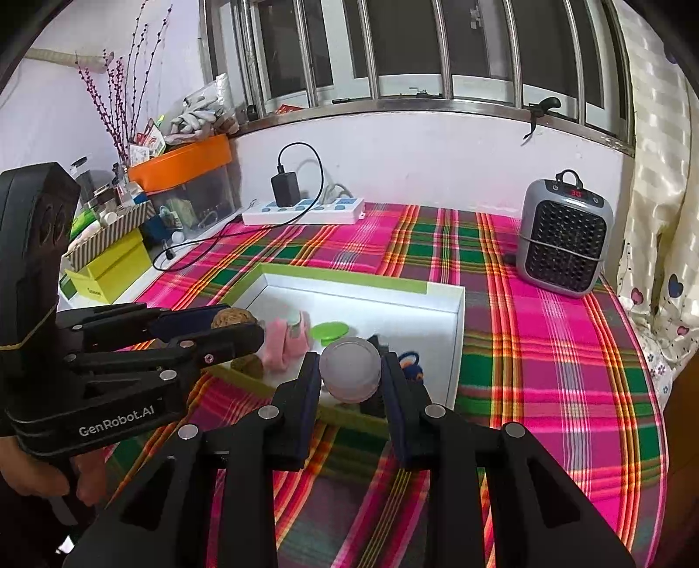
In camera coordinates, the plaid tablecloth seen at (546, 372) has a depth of 189 mm.
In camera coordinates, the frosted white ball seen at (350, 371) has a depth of 110 mm.
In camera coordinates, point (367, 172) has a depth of 518 mm.
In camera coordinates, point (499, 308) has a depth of 264 mm.
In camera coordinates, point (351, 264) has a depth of 361 mm.
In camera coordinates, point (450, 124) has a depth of 399 mm.
